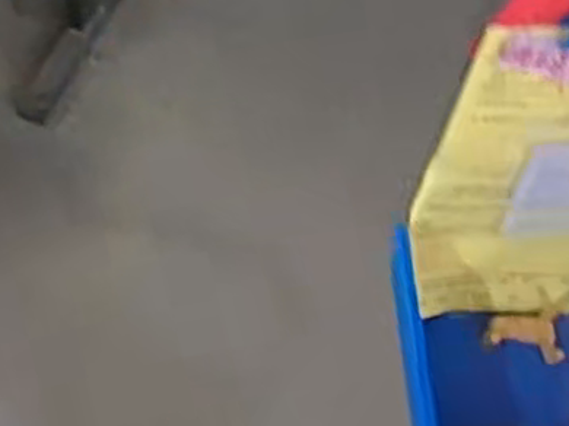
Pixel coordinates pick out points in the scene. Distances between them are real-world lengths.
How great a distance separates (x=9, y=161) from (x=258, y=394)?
2.394 ft

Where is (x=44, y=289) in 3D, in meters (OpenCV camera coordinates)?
(-0.519, 0.168, 2.007)

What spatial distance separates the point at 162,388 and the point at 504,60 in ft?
5.71

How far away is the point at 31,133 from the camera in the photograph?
192.5 cm

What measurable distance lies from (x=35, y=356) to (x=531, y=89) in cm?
175.9

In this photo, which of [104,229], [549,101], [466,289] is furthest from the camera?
[104,229]

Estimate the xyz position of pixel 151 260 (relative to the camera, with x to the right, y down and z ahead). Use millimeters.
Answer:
(-286, 102, 2013)

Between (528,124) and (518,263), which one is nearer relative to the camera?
(528,124)

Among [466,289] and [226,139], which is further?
[226,139]

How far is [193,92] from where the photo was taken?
6.510 feet

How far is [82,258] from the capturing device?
2.00 meters

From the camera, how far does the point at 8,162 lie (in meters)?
1.95

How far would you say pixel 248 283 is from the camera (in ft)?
6.67

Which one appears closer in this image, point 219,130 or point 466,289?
point 466,289

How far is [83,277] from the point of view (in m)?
2.01

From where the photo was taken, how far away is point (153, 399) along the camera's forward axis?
2.05 metres

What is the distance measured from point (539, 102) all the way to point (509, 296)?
15.2cm

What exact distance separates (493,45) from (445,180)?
89 mm

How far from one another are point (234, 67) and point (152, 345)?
24.54 inches

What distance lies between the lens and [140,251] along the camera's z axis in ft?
6.59

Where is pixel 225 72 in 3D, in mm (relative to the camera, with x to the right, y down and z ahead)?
(-126, -301, 2004)

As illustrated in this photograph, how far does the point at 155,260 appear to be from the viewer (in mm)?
2012

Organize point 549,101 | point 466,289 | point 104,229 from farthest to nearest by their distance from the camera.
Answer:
point 104,229 → point 466,289 → point 549,101
